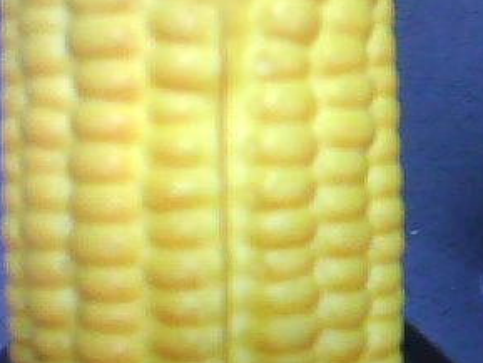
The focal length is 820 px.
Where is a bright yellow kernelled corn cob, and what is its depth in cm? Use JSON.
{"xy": [199, 126], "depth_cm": 8.1}
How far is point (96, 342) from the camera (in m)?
0.084
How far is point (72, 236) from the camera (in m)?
0.084
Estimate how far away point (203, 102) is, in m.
0.081
